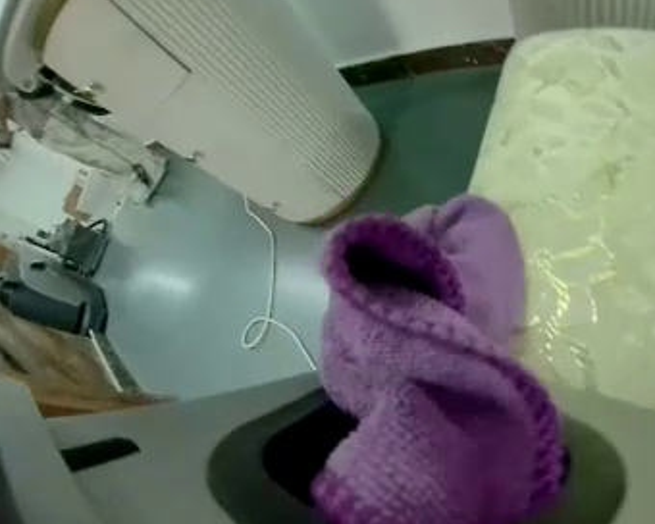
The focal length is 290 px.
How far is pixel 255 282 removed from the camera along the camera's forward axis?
885 millimetres

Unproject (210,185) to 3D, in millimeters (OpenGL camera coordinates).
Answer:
(-527, 323, -1291)

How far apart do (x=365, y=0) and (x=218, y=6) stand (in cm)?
45.5

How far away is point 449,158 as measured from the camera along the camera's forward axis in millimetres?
612

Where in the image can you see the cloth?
[447,395]

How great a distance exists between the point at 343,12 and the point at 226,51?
0.47 metres

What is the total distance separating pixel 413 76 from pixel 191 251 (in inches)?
41.36

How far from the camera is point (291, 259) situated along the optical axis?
2.685 feet

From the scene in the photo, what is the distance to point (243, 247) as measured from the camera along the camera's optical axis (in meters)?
0.97

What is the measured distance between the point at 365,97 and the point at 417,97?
0.659 ft

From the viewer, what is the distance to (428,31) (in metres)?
0.60

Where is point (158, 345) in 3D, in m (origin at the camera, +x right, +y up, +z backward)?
(-0.680, -0.335, -1.153)

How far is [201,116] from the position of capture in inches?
18.64

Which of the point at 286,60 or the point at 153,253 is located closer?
the point at 286,60

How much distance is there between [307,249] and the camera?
31.23 inches

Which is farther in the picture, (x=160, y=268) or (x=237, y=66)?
(x=160, y=268)

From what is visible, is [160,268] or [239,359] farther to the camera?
[160,268]

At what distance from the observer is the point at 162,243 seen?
1.42 m
